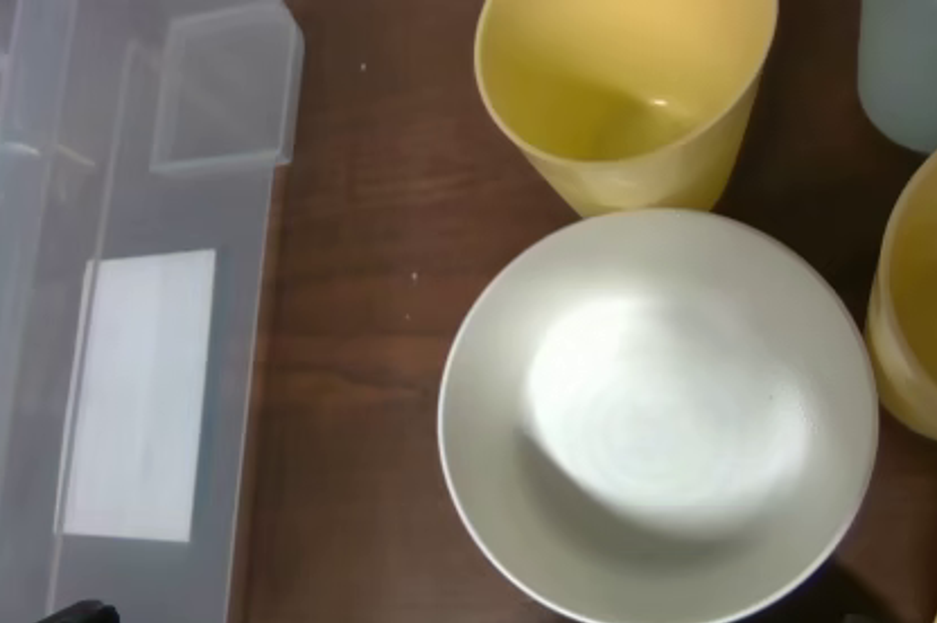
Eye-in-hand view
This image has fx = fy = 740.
[request] How much does the white label at (145, 341) measure along its longest side? Measure in inches.
[reply] 4.8 inches.
[request] Which is more close to camera, the white label at (145, 341) or the yellow cup at (617, 77)?
[reply] The yellow cup.
[request] How far away does the white bowl at (658, 396) sit from the point where this was shot? Measure in inches.
[reply] 9.7 inches.
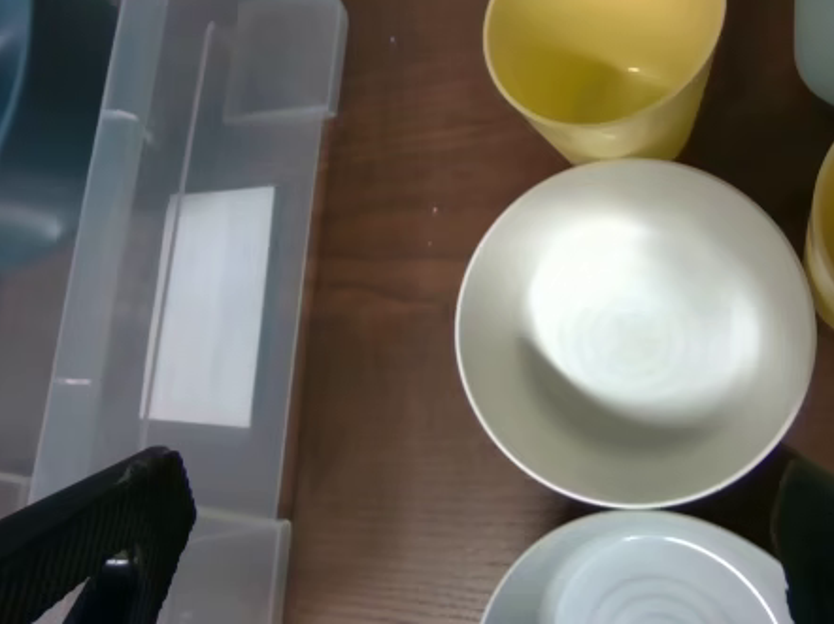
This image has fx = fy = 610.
[request] How far away does the white bowl at (636, 319) sit from the point where this was shot? Measure in inches.
[reply] 9.8 inches.
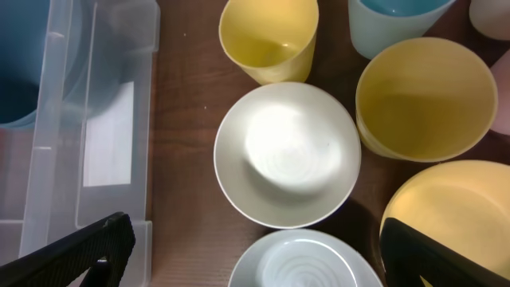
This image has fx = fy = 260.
[request] How far away does the white bowl at (288, 148) sit from the point where this was shot? Measure in inches.
[reply] 9.9 inches.
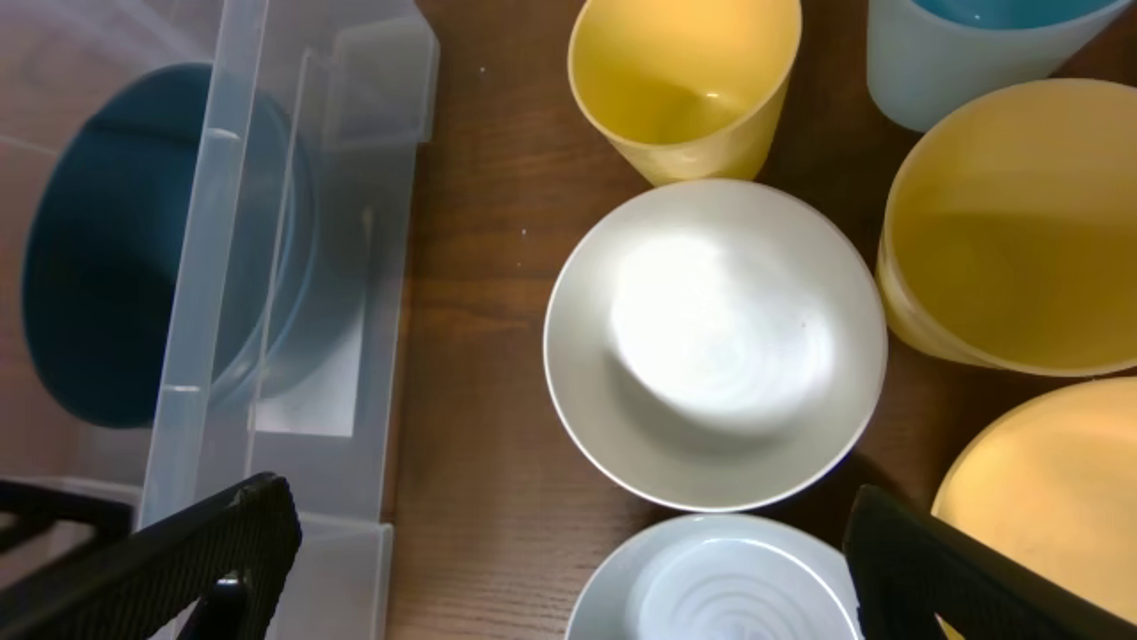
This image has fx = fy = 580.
[request] How far away does the white bowl at (716, 338) sit from the point where this was shot? Measure in inches.
[reply] 9.7 inches.
